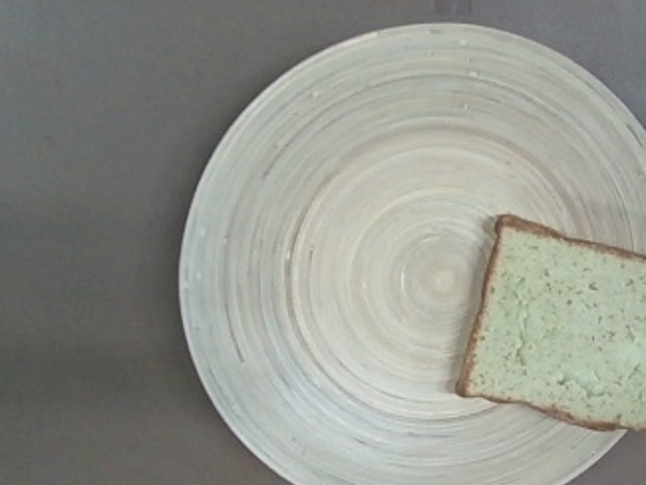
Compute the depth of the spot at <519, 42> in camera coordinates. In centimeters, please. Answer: Approximately 42.8 centimeters.
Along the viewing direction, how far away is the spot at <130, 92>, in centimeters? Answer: Approximately 47.9 centimeters.
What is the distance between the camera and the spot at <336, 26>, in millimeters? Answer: Approximately 472 millimeters.
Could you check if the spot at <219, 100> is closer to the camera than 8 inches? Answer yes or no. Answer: No.
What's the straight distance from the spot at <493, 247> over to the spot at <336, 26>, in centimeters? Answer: Approximately 16.2 centimeters.
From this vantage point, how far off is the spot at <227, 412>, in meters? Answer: Approximately 0.463 meters.
